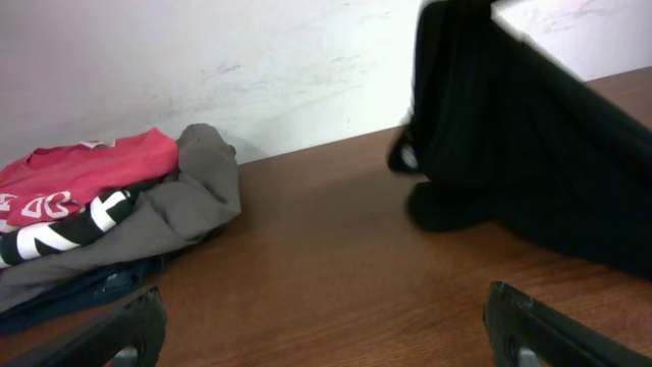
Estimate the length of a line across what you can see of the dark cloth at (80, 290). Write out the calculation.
Actual span: about 3.6 cm
Endpoints: (76, 277), (86, 308)
Span in pixels = sqrt((86 - 76)^2 + (308 - 277)^2) = 33 px
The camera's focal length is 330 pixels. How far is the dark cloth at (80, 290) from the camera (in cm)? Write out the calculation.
Distance from the camera = focal length * actual span / span in pixels = 330 * 3.6 / 33 = 36.0 cm
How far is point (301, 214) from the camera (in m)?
0.44
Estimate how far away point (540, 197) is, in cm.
32.9
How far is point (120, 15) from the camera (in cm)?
48.4
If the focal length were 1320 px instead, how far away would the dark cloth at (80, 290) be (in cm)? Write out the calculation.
Distance from the camera = focal length * actual span / span in pixels = 1320 * 3.6 / 33 = 144.0 cm
